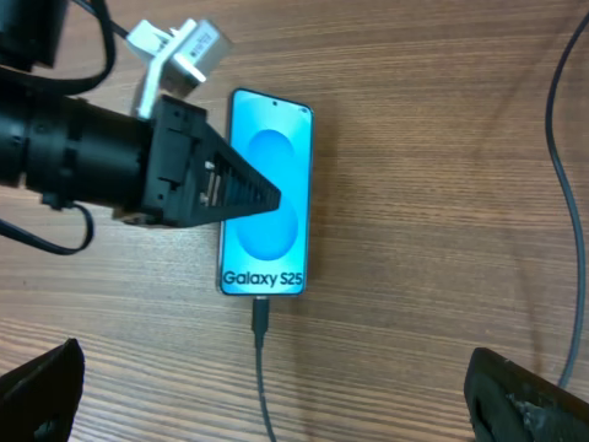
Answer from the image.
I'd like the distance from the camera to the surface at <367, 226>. 319 millimetres
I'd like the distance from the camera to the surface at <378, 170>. 326 millimetres
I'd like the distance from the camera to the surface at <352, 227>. 322 millimetres
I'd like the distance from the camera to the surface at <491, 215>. 300 millimetres
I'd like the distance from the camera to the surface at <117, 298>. 360 millimetres
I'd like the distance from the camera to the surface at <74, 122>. 193 millimetres
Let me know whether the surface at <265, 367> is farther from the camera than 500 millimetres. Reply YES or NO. NO
